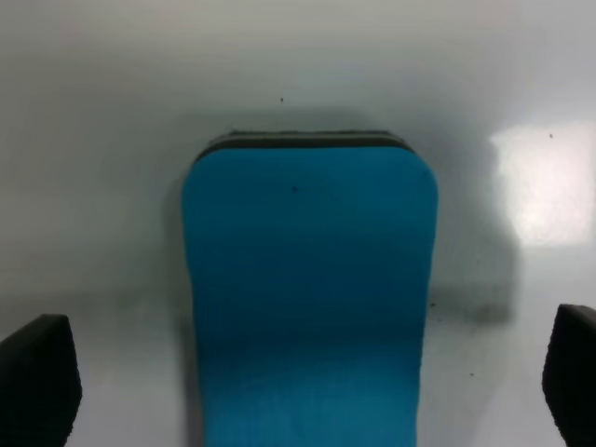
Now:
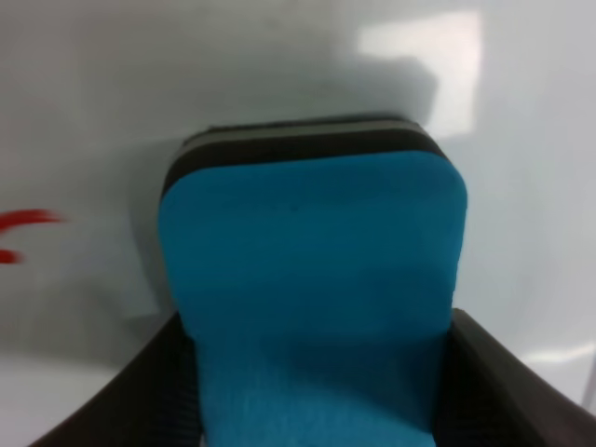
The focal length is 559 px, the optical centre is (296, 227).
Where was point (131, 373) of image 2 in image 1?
moved
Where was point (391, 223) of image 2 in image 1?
moved
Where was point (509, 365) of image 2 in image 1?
on the gripper
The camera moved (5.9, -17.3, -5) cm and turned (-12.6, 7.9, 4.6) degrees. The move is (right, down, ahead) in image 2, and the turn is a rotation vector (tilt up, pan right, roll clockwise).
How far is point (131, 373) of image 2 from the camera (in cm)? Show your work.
Match in image 1: it moved, so can't triangulate
Estimated depth ~ 11.2 cm
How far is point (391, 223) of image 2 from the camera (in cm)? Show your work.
Match in image 1: it moved, so can't triangulate
Estimated depth ~ 10.8 cm
